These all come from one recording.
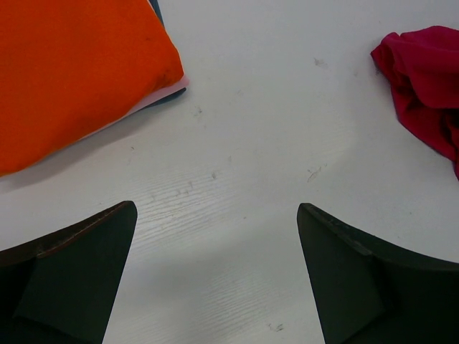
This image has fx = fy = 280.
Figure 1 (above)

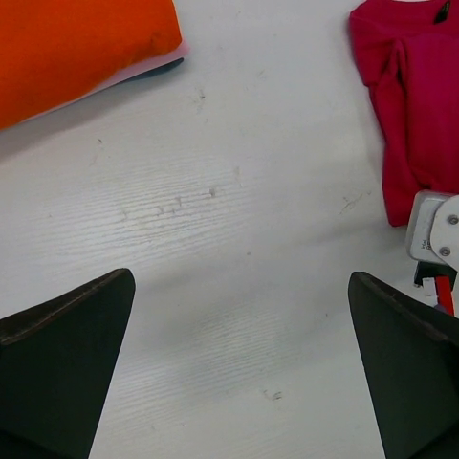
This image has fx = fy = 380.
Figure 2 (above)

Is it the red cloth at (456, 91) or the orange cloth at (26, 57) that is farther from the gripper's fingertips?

The red cloth.

